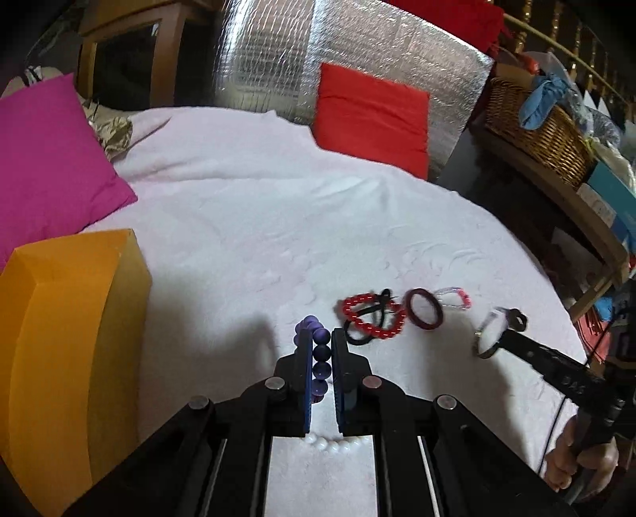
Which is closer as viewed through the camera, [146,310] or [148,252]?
[146,310]

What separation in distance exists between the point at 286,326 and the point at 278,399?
0.138 m

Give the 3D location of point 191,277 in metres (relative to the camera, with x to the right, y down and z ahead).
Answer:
(-0.122, 0.004, 0.216)

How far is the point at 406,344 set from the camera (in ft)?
0.725

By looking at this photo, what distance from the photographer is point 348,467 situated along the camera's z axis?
0.440 feet

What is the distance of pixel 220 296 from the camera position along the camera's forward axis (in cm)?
21.0

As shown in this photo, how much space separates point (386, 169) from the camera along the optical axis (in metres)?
0.535

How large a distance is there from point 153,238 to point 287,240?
165mm

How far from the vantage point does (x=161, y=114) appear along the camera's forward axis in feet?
1.187

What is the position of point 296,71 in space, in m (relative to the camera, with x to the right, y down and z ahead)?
(-0.073, -0.693, 0.624)

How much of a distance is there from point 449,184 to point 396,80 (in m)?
0.546

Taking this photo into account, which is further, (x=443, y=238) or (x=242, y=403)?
(x=443, y=238)

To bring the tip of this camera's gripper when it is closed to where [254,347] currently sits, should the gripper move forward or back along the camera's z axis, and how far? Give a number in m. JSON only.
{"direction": "forward", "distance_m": 0.056}

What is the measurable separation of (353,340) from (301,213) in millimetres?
193

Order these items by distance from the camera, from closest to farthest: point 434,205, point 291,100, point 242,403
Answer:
point 242,403 < point 434,205 < point 291,100

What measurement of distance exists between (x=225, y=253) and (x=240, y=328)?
0.300 ft

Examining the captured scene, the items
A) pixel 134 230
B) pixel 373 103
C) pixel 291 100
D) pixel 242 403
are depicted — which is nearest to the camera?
pixel 242 403

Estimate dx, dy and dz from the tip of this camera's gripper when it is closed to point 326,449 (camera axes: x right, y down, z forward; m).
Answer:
(0.007, 0.092, 0.012)

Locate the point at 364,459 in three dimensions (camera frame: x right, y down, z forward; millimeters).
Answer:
(35, 138, 140)

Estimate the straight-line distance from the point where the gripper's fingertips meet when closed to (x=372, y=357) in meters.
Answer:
0.098

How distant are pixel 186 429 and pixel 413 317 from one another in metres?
0.235

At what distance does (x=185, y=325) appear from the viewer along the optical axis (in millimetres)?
181

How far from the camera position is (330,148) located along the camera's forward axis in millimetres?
611

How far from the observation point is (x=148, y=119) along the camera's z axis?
0.333 metres

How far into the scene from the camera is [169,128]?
0.347 metres

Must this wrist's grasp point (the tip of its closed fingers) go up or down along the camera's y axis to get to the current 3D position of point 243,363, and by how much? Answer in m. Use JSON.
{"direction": "down", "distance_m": 0.035}

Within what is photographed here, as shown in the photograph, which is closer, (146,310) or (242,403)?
(242,403)
